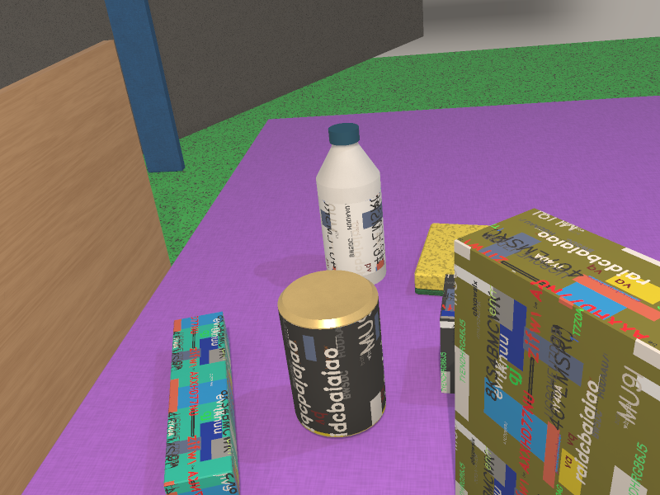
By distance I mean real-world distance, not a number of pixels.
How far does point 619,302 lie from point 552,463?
98 millimetres

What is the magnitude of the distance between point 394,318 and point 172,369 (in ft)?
0.708

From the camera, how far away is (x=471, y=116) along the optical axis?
1.123 metres

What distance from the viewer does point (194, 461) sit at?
1.403ft

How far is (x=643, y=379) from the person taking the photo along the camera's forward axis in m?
0.244

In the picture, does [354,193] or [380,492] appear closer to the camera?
[380,492]

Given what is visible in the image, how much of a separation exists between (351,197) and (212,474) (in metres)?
0.297

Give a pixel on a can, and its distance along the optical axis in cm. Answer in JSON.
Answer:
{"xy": [334, 351], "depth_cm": 43.8}

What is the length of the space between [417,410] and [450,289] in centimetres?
10.0

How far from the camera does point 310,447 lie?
47.6cm

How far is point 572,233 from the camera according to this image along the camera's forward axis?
31.6cm

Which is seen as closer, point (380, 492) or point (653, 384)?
point (653, 384)

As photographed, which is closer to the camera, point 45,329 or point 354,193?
point 354,193

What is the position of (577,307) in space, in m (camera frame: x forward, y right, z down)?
(0.263, 0.103, 0.025)

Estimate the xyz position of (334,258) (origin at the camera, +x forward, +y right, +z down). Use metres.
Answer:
(0.656, 0.005, 0.012)

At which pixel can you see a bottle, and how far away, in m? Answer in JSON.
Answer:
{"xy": [351, 206], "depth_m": 0.618}

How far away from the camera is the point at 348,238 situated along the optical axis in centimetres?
63.6

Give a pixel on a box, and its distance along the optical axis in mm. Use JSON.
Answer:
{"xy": [201, 411], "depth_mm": 471}

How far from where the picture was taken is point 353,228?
0.630 metres

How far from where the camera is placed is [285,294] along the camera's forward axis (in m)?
0.463
